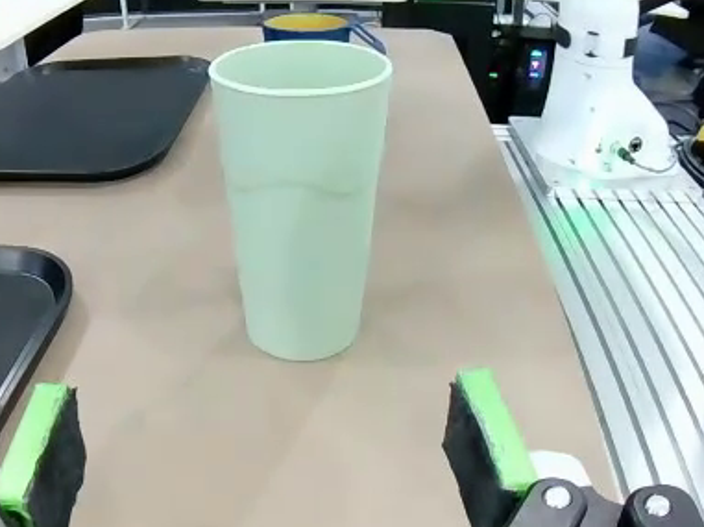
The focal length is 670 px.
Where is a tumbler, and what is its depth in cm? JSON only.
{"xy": [300, 200], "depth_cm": 31.1}
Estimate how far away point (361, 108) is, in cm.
29.2
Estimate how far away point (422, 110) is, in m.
0.694
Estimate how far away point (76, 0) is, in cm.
141.9
